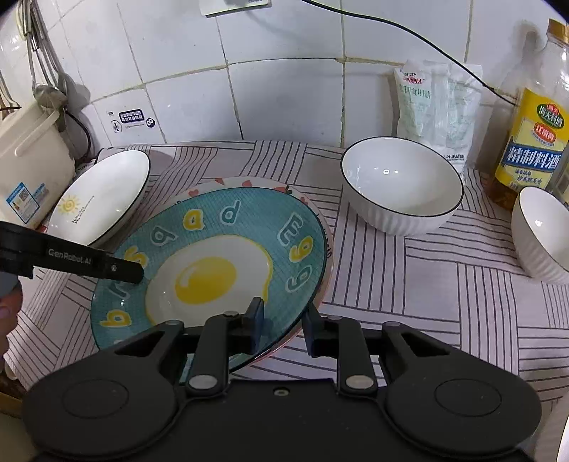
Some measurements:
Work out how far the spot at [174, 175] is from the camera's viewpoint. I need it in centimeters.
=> 34.5 centimeters or so.
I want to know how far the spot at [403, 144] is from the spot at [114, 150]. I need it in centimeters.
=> approx 48.4 centimeters
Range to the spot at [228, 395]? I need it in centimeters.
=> Maybe 5.3 centimeters.
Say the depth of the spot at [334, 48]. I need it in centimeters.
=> It's about 23.4 centimeters away.
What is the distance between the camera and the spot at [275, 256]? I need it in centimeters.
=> Close to 19.5 centimeters.
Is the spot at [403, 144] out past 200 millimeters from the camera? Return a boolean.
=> True
